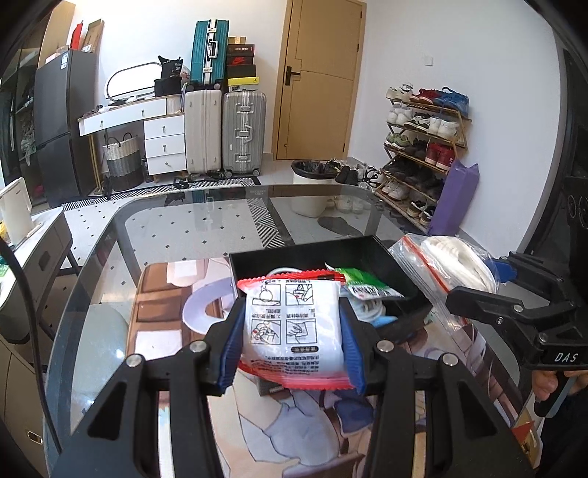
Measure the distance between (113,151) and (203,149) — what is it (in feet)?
2.625

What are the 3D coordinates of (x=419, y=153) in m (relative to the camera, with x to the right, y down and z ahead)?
(0.921, -0.668, 1.371)

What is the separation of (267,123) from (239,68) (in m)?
0.737

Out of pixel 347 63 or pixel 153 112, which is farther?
pixel 347 63

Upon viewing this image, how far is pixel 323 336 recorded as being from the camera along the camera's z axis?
0.097 meters

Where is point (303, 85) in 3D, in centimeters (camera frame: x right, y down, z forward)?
(10.1, -164.1, 190.9)

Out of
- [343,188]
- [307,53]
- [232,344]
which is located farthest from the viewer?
[307,53]

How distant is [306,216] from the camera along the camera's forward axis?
1.516ft

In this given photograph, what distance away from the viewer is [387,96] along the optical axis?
143.3 centimetres

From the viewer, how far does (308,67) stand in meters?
1.799

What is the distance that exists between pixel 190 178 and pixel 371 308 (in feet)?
6.151

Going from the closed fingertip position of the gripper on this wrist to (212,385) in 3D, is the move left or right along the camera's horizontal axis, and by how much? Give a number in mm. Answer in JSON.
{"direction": "left", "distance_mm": 27}

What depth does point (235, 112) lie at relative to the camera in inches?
58.66

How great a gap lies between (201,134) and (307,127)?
1196 millimetres

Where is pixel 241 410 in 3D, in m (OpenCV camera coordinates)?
(-0.044, 0.142, 0.152)

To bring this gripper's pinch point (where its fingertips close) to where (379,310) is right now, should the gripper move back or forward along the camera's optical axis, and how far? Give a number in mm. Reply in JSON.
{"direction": "forward", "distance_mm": 61}

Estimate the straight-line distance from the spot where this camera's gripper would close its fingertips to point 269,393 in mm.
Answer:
103

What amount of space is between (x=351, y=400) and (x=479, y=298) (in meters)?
0.143

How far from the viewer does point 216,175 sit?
1.756m

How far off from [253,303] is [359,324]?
5.2 centimetres

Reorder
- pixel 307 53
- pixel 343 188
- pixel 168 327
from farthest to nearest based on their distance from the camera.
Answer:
pixel 307 53 → pixel 343 188 → pixel 168 327

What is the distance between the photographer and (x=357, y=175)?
1.979 meters

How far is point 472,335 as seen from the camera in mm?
225

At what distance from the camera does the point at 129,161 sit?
143.5 centimetres

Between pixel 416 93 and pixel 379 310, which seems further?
pixel 416 93

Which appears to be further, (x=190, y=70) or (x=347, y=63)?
(x=347, y=63)

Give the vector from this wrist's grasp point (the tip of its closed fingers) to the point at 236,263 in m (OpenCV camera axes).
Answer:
(-0.055, -0.016, 0.082)
